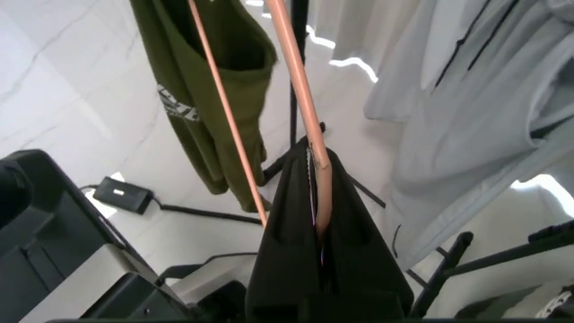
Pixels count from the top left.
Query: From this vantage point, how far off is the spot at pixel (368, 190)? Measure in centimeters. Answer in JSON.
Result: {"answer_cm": 118.3}
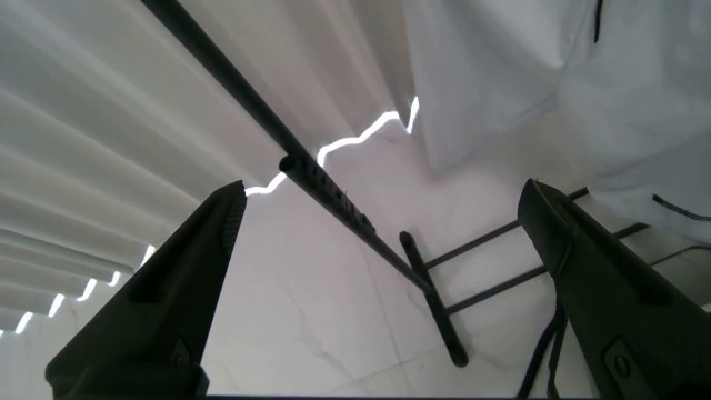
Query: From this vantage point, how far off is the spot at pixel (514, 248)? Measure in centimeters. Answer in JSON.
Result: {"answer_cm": 101.3}
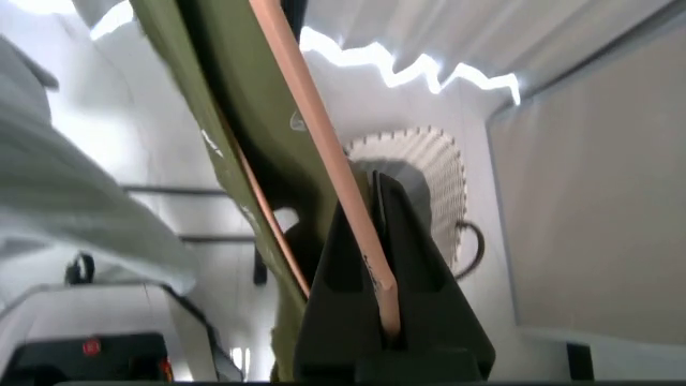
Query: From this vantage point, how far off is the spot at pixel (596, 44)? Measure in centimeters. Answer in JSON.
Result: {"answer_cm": 116.0}
